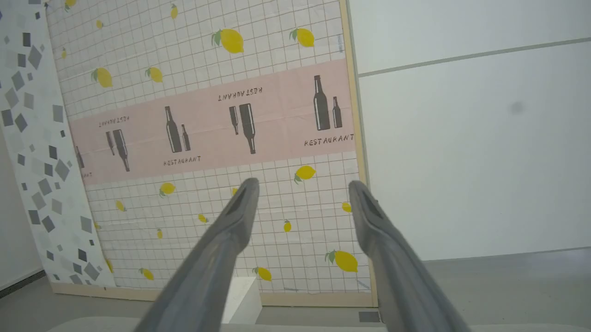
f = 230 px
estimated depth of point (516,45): 82.1 cm
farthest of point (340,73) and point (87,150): point (87,150)
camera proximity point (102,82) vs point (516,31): point (516,31)
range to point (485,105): 85.6 cm
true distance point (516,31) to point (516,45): 5.3 cm
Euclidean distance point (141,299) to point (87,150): 77.8 cm
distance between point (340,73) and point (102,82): 100.0 cm
